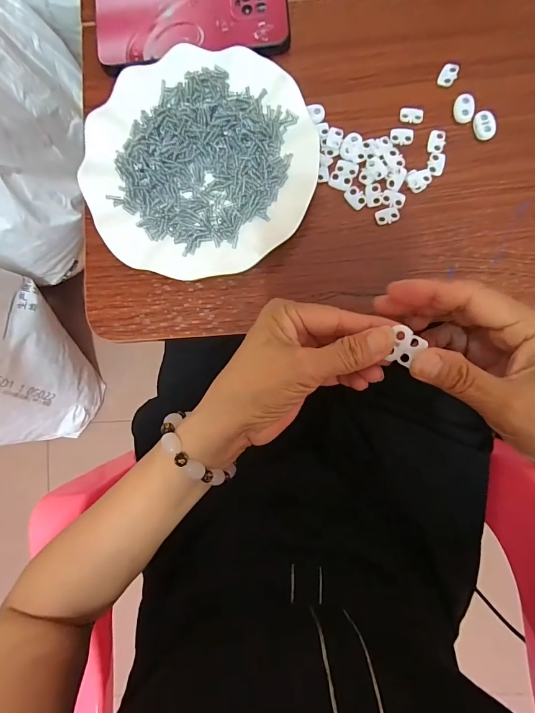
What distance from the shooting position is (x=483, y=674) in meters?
0.513

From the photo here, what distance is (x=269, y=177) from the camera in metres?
0.293

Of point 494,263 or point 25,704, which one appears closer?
point 25,704

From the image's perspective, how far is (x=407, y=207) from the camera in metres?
0.294

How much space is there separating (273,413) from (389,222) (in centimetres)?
19.2

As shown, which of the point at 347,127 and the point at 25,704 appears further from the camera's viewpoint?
the point at 347,127

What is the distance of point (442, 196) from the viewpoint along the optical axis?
0.292 metres

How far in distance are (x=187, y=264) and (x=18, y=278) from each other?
0.511 m

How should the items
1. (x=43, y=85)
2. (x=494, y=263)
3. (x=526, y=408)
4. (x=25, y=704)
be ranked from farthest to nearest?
(x=43, y=85) → (x=494, y=263) → (x=25, y=704) → (x=526, y=408)

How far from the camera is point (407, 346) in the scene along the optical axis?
8.30 inches

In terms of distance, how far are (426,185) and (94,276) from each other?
28.6 centimetres

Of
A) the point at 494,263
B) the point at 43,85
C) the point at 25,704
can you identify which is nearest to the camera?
the point at 25,704

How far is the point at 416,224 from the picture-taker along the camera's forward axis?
0.293 m

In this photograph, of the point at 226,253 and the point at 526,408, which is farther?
the point at 226,253

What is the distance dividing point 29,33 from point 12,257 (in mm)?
325

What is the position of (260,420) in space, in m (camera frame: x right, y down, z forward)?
(-0.004, 0.037, 0.208)

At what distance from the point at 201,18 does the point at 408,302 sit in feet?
0.994

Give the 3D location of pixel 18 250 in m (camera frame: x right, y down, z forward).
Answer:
(-0.433, -0.185, 0.635)

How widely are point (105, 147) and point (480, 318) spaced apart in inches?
12.15

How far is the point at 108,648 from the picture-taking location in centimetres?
36.2

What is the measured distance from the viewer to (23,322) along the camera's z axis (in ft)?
2.106

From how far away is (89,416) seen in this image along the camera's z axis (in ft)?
2.621

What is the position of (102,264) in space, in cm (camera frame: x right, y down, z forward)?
(-14.1, -7.9, 31.2)
